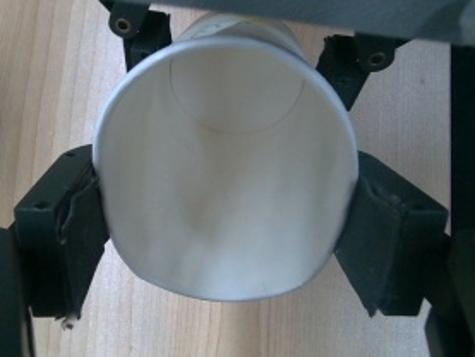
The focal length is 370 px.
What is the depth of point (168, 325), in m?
0.191
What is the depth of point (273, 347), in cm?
18.3
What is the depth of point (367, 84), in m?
0.195
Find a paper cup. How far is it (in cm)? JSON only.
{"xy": [227, 148], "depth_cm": 14.2}
